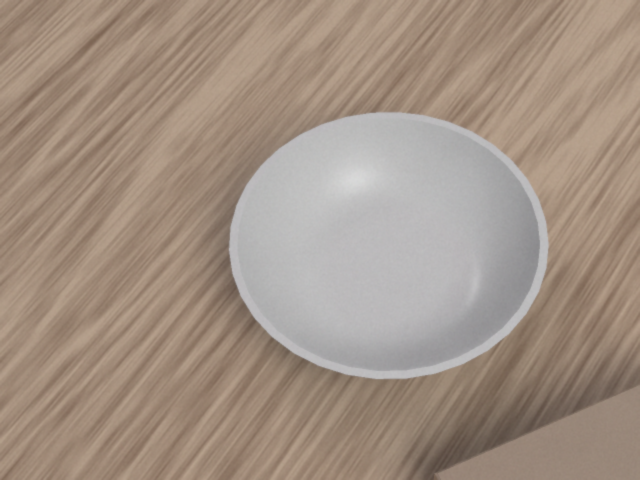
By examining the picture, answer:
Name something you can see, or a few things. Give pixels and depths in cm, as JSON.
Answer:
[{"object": "bowl", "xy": [388, 245], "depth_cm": 46.2}]

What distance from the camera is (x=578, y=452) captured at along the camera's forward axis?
0.385m

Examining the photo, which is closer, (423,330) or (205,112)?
(423,330)

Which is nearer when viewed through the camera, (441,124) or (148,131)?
(441,124)

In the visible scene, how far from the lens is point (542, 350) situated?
0.438m

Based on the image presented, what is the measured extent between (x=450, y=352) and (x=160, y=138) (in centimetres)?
16.1

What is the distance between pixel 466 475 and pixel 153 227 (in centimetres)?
16.8

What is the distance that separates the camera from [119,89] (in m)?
0.517

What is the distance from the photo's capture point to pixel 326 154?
1.535ft

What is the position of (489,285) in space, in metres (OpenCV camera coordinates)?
(0.063, 0.017, 0.445)

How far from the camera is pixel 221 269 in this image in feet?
1.524

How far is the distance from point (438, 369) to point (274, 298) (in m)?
0.071

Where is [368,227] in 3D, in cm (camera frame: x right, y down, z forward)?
(1.9, -0.5, 46.7)

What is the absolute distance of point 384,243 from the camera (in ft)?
1.517

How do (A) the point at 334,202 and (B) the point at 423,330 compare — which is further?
(A) the point at 334,202

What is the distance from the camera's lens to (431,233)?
0.464 meters

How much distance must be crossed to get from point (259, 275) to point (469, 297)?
79mm

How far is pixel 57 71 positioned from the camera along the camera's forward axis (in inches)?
20.67
